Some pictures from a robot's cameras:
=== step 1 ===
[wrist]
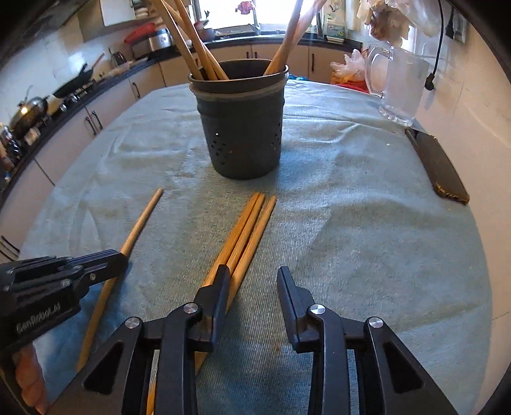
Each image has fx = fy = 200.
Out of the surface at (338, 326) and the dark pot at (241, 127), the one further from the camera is the dark pot at (241, 127).
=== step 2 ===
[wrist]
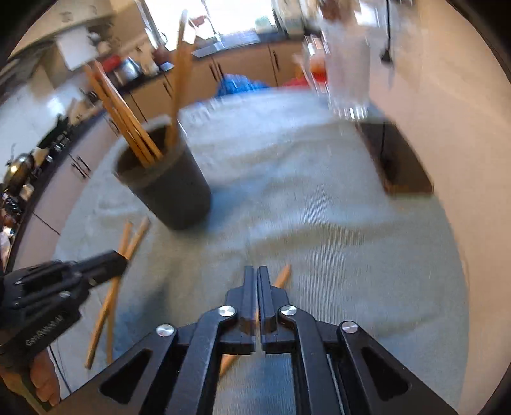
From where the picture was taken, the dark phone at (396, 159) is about twenty centimetres away.
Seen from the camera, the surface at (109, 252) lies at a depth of fourteen centimetres.
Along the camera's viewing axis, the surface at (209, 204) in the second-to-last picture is seventeen centimetres out.
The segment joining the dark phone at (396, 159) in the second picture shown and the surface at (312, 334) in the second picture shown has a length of twenty-five centimetres.
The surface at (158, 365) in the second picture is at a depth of four centimetres.
